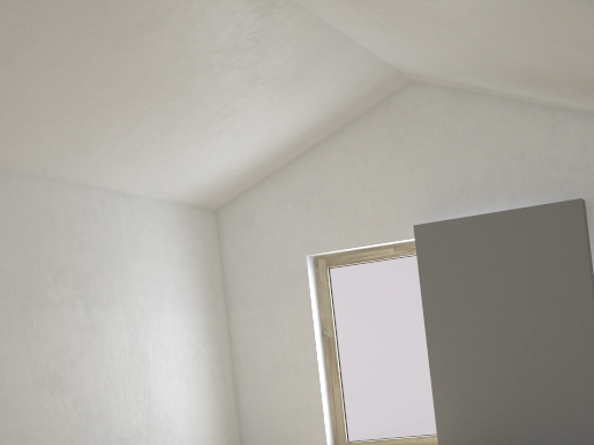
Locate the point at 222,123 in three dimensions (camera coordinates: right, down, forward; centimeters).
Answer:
(-64, -84, 913)

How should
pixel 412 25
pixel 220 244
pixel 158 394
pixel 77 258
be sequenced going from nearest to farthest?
pixel 412 25 → pixel 77 258 → pixel 158 394 → pixel 220 244

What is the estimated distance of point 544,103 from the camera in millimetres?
9454

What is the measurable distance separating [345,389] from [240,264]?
171 cm

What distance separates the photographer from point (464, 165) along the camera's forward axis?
9.89 metres

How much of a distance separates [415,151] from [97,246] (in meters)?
3.20

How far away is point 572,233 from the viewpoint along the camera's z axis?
9.06 metres

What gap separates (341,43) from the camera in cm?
874

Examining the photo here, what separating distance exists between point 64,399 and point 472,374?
3.64 metres

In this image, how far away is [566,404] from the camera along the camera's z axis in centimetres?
893

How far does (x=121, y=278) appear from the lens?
928cm

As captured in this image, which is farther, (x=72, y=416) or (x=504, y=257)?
(x=504, y=257)

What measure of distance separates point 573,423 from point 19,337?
477 centimetres

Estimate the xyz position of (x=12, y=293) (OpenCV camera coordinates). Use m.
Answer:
(-2.15, 0.55, 7.97)

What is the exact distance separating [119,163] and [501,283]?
3.54 meters

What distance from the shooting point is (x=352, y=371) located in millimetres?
10420

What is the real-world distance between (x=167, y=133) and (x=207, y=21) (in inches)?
61.6

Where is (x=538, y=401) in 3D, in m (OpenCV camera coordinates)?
(2.19, 1.62, 9.05)

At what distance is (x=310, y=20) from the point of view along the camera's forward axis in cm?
814

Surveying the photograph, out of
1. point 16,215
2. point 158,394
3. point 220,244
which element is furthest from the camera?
point 220,244

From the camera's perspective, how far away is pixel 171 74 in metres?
7.96

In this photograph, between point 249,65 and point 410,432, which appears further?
point 410,432

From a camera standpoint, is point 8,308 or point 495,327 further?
point 495,327
